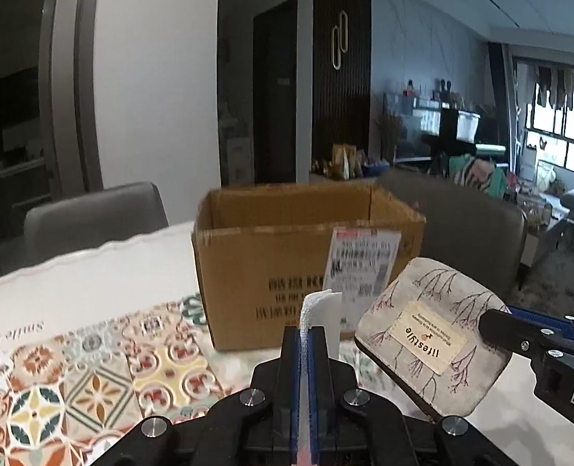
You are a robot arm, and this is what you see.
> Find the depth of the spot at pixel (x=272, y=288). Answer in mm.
313 millimeters.
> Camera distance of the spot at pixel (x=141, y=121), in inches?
50.5 inches.
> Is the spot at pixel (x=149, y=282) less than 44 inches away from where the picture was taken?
Yes.
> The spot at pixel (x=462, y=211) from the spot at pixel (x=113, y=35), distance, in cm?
148.8 centimeters.
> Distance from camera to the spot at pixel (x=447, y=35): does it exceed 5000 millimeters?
No.
